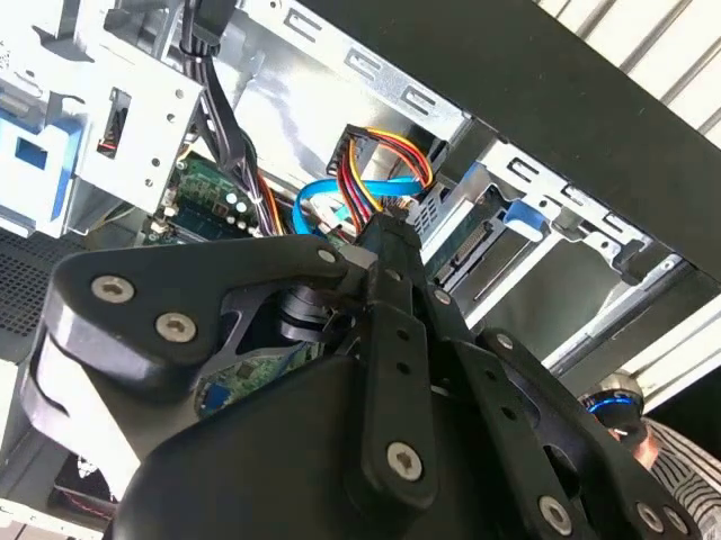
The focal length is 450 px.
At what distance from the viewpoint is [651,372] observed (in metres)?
0.452

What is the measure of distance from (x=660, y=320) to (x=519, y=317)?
0.103m

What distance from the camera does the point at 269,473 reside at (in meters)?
0.060

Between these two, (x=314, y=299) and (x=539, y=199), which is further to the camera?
(x=539, y=199)

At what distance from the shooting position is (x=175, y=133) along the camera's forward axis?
168mm

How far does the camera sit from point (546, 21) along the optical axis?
0.131m

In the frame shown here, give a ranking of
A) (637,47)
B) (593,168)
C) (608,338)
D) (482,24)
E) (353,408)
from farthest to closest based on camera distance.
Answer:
(637,47) > (608,338) > (593,168) > (482,24) > (353,408)

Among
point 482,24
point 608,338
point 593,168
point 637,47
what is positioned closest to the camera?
point 482,24

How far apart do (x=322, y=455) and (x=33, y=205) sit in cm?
17.7

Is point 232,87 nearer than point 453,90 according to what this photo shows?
No

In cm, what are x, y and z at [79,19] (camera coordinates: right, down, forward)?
(-9.4, -8.4, 14.8)

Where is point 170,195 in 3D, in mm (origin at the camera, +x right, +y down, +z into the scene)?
(-143, -56, 341)

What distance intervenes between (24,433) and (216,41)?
349 mm

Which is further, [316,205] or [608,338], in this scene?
[316,205]

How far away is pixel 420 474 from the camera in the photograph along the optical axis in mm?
63

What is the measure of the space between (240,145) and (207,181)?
132 millimetres

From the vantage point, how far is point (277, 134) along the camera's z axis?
0.333 meters

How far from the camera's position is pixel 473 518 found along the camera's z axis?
6.8 cm

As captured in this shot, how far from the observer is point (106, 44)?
0.152 meters

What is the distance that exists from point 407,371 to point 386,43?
0.104 meters

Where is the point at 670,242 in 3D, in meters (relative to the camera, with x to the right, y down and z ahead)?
(0.120, -0.010, 0.170)

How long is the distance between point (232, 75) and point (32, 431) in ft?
1.049

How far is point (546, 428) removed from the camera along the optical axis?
0.335 feet
